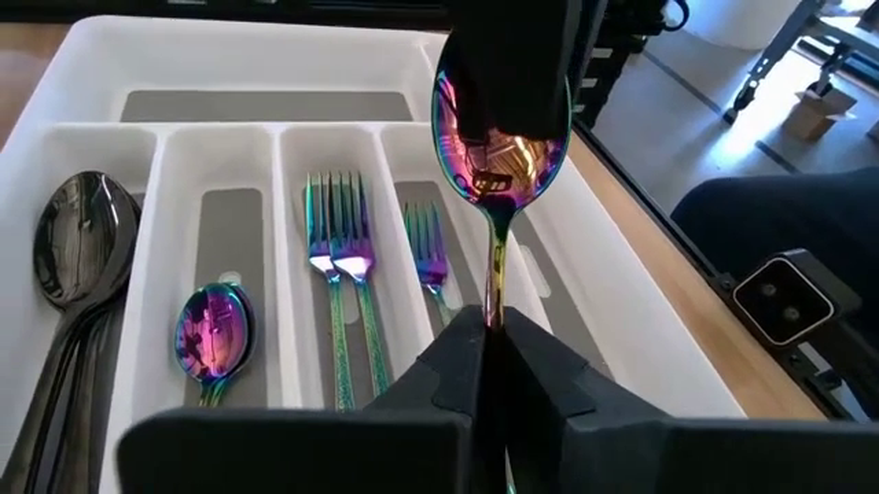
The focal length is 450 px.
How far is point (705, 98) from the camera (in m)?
2.664
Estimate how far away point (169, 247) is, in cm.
22.6
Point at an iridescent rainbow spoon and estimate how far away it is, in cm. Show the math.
Pixel: (212, 335)
Edges: (200, 383), (225, 284)
Span in pixels = √((225 − 200)² + (383 − 284)²) = 102 px
True span ≈ 4.5 cm
Distance = focal length × true span / span in pixels = 450 × 4.5 / 102 = 19.9 cm
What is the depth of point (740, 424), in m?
0.035
